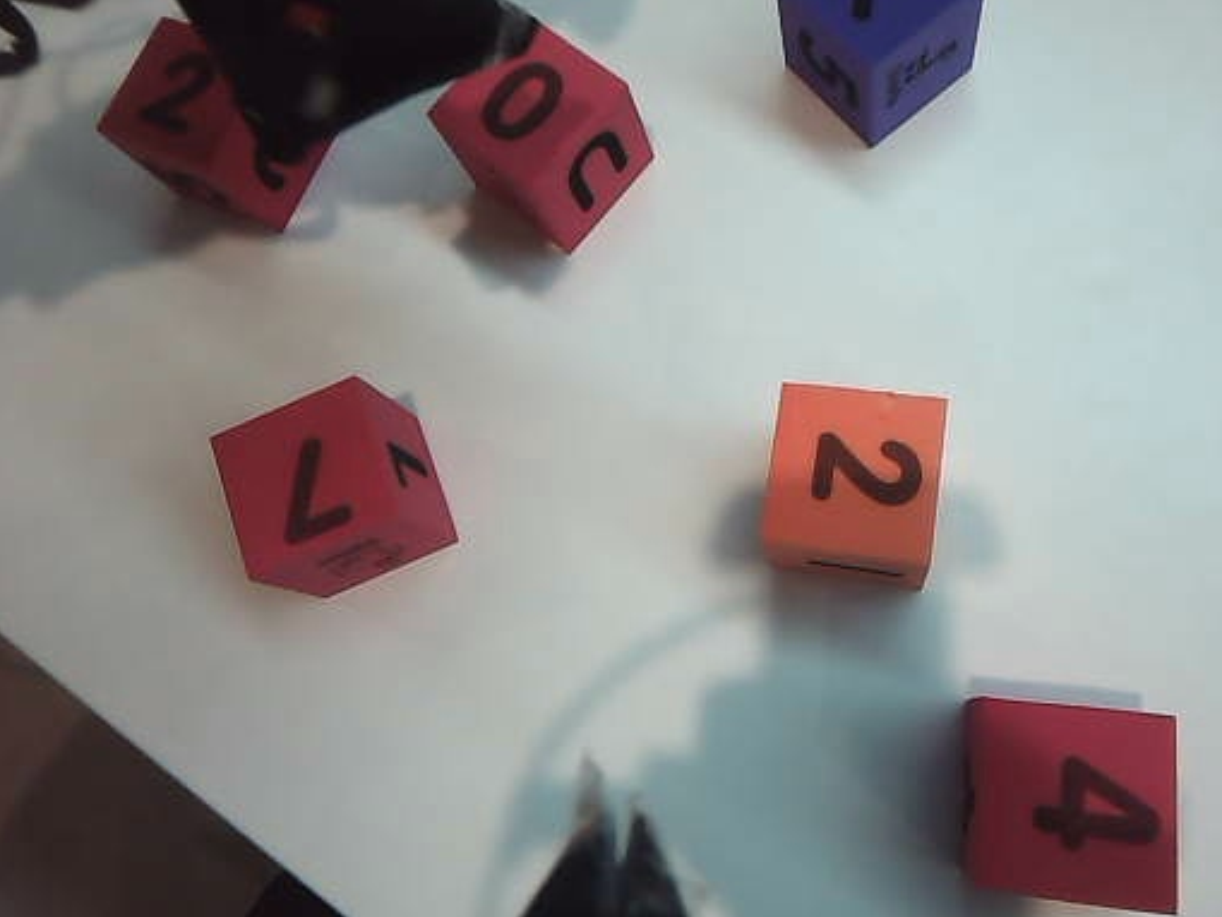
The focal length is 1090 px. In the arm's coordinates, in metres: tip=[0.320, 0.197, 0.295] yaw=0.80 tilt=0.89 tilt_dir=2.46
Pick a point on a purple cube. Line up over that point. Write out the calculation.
Purple cube: at (879, 6)
Spot straight below the gripper: (798, 814)
Gap right in the picture: about 0.033 m
Gap up in the picture: about 0.253 m
Picture right, in the arm's axes = (cos(yaw), sin(yaw)) = (cos(0.80), sin(0.80)) = (0.697, 0.717)
Picture up, in the arm's axes = (-sin(yaw), cos(yaw)) = (-0.717, 0.697)
Move = gap right * picture right + gap up * picture up = 0.033 * (0.697, 0.717) + 0.253 * (-0.717, 0.697) = (-0.158, 0.200) m
Target = tip + move = (0.320, 0.197) + (-0.158, 0.200) = (0.162, 0.397) m
Distance to move = sqrt((-0.158)^2 + 0.200^2) = 0.255 m
Lined up before the move (within 0.02 m)? 0.255 >= 0.02, so no
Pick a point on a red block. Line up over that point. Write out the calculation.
Red block: at (330, 481)
Spot straight below the gripper: (798, 814)
Gap right in the picture: about -0.142 m
Gap up in the picture: about 0.095 m
Picture right, in the arm's axes = (cos(yaw), sin(yaw)) = (cos(0.80), sin(0.80)) = (0.697, 0.717)
Picture up, in the arm's axes = (-sin(yaw), cos(yaw)) = (-0.717, 0.697)
Move = gap right * picture right + gap up * picture up = -0.142 * (0.697, 0.717) + 0.095 * (-0.717, 0.697) = (-0.167, -0.036) m
Target = tip + move = (0.320, 0.197) + (-0.167, -0.036) = (0.153, 0.161) m
Distance to move = sqrt((-0.167)^2 + (-0.036)^2) = 0.171 m
Lined up before the move (within 0.02 m)? 0.171 >= 0.02, so no
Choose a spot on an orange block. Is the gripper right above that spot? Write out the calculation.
Orange block: at (853, 493)
Spot straight below the gripper: (798, 814)
Gap right in the picture: about 0.020 m
Gap up in the picture: about 0.088 m
Picture right, in the arm's axes = (cos(yaw), sin(yaw)) = (cos(0.80), sin(0.80)) = (0.697, 0.717)
Picture up, in the arm's axes = (-sin(yaw), cos(yaw)) = (-0.717, 0.697)
Move = gap right * picture right + gap up * picture up = 0.020 * (0.697, 0.717) + 0.088 * (-0.717, 0.697) = (-0.049, 0.076) m
Target = tip + move = (0.320, 0.197) + (-0.049, 0.076) = (0.271, 0.273) m
Distance to move = sqrt((-0.049)^2 + 0.076^2) = 0.090 m
Lined up (within 0.02 m)? 0.090 >= 0.02, so no
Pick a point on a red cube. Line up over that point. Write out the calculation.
Red cube: at (174, 118)
Spot straight below the gripper: (798, 814)
Gap right in the picture: about -0.215 m
Gap up in the picture: about 0.227 m
Picture right, in the arm's axes = (cos(yaw), sin(yaw)) = (cos(0.80), sin(0.80)) = (0.697, 0.717)
Picture up, in the arm's axes = (-sin(yaw), cos(yaw)) = (-0.717, 0.697)
Move = gap right * picture right + gap up * picture up = -0.215 * (0.697, 0.717) + 0.227 * (-0.717, 0.697) = (-0.313, 0.004) m
Target = tip + move = (0.320, 0.197) + (-0.313, 0.004) = (0.007, 0.201) m
Distance to move = sqrt((-0.313)^2 + 0.004^2) = 0.313 m
Lined up before the move (within 0.02 m)? 0.313 >= 0.02, so no
